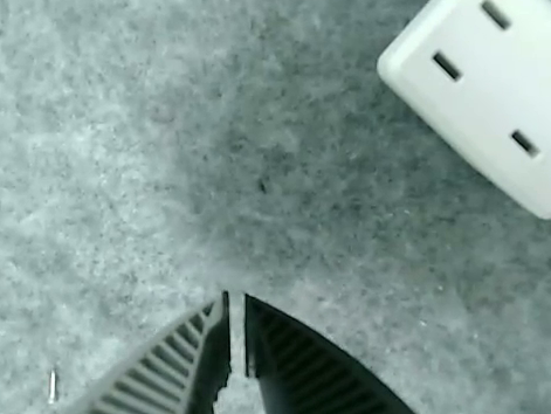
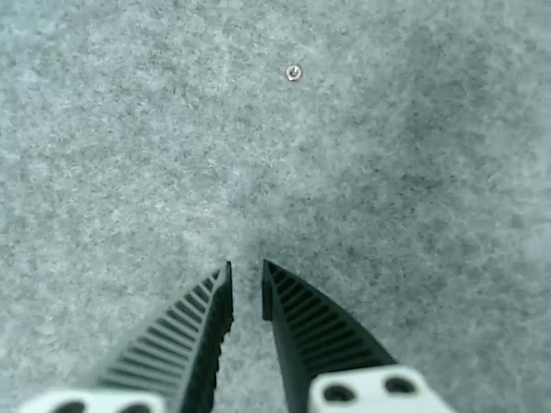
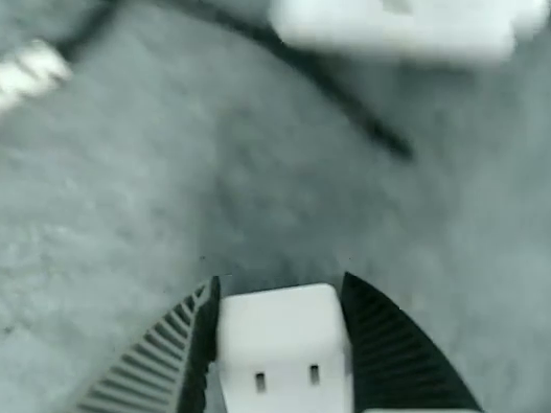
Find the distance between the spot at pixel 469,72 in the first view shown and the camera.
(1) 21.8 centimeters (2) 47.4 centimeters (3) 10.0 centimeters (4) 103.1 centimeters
3
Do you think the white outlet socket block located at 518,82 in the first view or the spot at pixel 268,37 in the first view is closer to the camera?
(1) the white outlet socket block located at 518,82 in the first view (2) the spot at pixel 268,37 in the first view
1
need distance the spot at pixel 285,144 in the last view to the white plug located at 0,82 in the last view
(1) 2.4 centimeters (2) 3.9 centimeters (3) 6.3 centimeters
3
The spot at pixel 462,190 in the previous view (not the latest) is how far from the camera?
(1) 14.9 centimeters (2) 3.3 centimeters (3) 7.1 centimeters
1
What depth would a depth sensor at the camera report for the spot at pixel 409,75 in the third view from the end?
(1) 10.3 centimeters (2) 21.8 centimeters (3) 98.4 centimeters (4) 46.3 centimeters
1
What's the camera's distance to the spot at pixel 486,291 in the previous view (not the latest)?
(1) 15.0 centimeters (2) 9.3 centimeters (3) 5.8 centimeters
1
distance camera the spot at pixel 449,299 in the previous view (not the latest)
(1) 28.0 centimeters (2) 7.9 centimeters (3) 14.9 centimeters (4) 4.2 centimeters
3
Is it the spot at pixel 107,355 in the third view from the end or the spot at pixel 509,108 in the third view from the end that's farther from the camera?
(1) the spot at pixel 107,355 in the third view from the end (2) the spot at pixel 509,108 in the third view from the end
1
